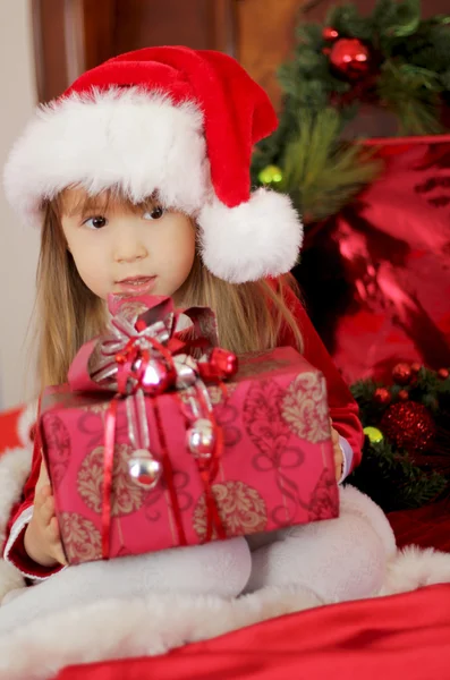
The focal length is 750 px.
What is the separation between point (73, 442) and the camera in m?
0.71

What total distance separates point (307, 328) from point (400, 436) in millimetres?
265

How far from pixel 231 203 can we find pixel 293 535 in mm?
418

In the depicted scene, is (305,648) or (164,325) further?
(164,325)

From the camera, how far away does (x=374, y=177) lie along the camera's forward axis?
1342 mm

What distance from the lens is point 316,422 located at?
747 millimetres

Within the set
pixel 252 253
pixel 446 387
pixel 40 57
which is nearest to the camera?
pixel 252 253

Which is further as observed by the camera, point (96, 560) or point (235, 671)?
point (96, 560)

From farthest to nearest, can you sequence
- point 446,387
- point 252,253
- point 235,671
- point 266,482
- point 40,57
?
point 40,57 → point 446,387 → point 252,253 → point 266,482 → point 235,671

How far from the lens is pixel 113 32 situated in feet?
6.26

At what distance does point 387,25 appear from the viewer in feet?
4.38

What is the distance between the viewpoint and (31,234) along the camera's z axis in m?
2.09

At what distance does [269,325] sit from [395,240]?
39 cm

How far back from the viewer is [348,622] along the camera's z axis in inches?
27.6

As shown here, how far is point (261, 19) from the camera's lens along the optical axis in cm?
178

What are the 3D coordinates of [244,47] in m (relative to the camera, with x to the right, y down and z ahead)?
(0.05, -0.70, 1.80)

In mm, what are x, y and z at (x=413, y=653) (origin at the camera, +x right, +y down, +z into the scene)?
(161, 268, 639)

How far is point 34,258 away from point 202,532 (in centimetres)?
153

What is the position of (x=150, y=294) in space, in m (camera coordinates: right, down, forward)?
(-0.09, -0.06, 0.95)

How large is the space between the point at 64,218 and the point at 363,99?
0.73 m

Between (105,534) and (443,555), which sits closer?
(105,534)

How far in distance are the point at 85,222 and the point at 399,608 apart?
0.57 m

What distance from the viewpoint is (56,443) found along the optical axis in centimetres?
72
